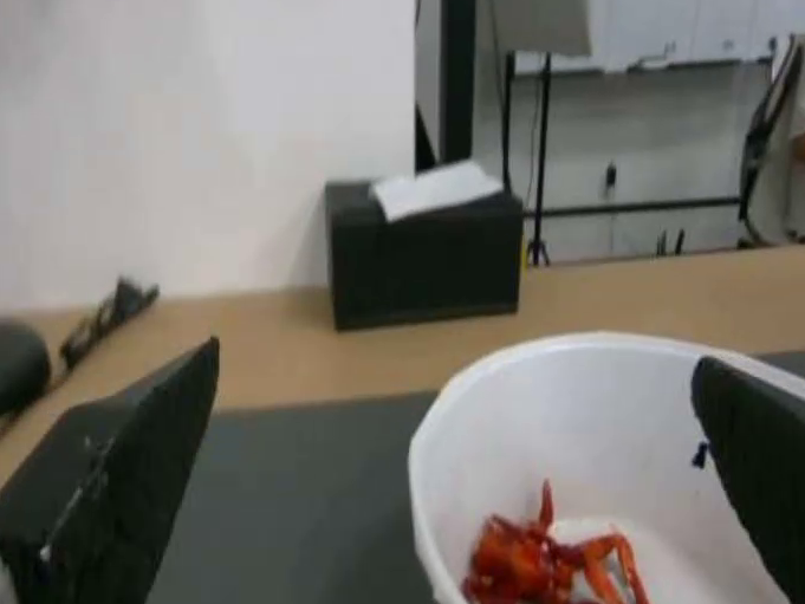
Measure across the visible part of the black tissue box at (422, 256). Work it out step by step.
True size: about 20.6 cm
Edges: (329, 256), (521, 256)
Size in the image = 521 - 329 = 192 px
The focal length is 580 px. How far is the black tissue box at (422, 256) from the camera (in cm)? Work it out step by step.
Depth = focal length * true size / size in the image = 580 * 20.6 / 192 = 62.2 cm
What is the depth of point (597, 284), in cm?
70.9
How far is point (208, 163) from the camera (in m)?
0.658
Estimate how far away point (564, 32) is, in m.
1.674
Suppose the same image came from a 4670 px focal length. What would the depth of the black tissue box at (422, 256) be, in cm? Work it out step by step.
Depth = focal length * true size / size in the image = 4670 * 20.6 / 192 = 501.1 cm
